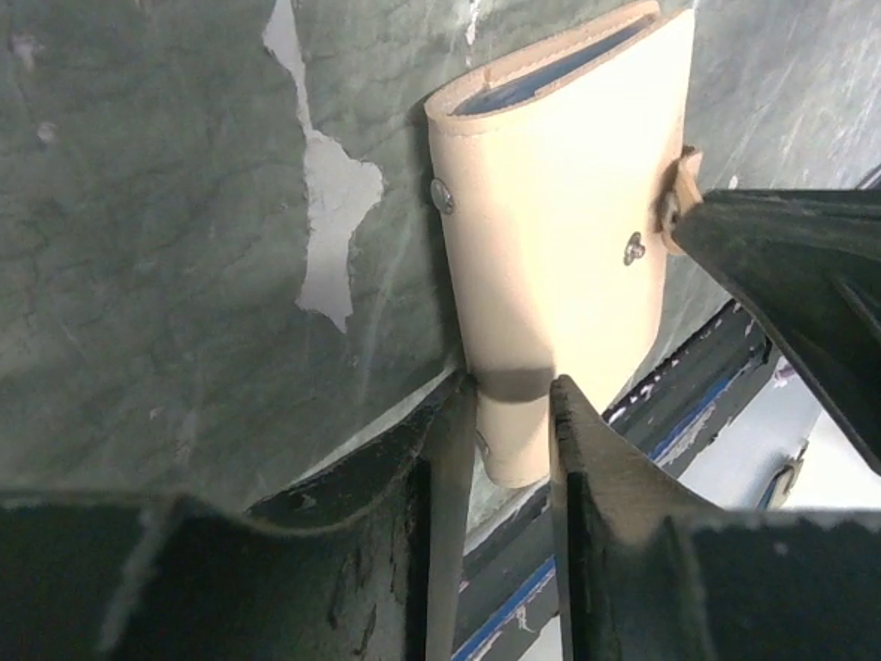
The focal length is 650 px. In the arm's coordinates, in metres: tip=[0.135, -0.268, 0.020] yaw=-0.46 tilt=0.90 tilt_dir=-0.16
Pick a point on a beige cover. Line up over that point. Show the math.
Beige cover: at (550, 164)
Spot straight below the gripper: (510, 382)
Error right in the picture ≈ 0.006 m
Error up in the picture ≈ 0.054 m
Picture right, in the arm's axes = (cos(yaw), sin(yaw)) = (cos(-0.46), sin(-0.46)) = (0.896, -0.444)
Picture up, in the arm's axes = (-sin(yaw), cos(yaw)) = (0.444, 0.896)
Move = error right × picture right + error up × picture up = 0.006 × (0.896, -0.444) + 0.054 × (0.444, 0.896) = (0.029, 0.046) m
Target = tip + move = (0.135, -0.268) + (0.029, 0.046) = (0.164, -0.222) m
Distance to move = √(0.029² + 0.046²) = 0.054 m
Already lined up (within 0.02 m)? 0.054 ≥ 0.02, so no
